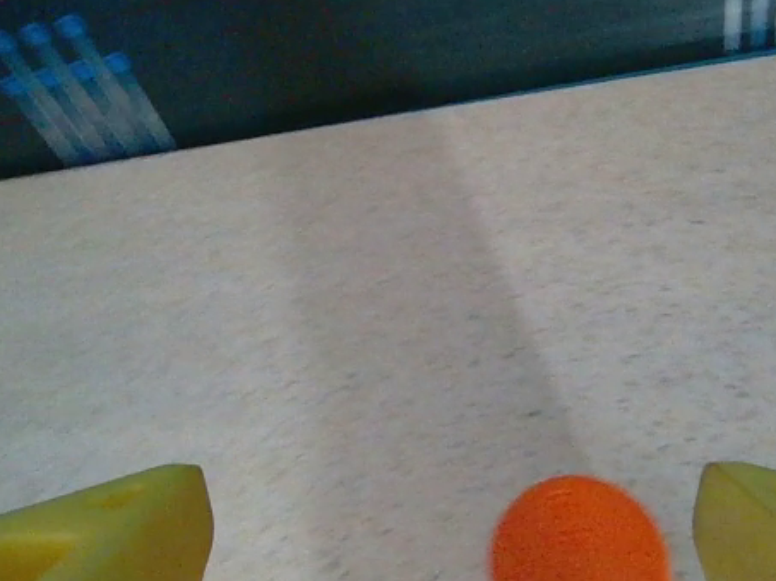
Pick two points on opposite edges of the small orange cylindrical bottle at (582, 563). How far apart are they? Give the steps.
Physical size ≈ 4.9 cm
Edge pixels: (490, 563), (668, 563)
Apparent size = 668 − 490 = 178 px
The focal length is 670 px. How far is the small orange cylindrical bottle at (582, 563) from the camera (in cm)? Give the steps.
Depth = focal length × physical size ÷ apparent size = 670 × 4.9 ÷ 178 = 18.4 cm
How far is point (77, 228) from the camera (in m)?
0.568
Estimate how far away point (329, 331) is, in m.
0.417
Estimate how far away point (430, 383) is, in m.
0.372
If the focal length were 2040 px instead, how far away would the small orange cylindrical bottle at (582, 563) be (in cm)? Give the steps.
Depth = focal length × physical size ÷ apparent size = 2040 × 4.9 ÷ 178 = 56.2 cm
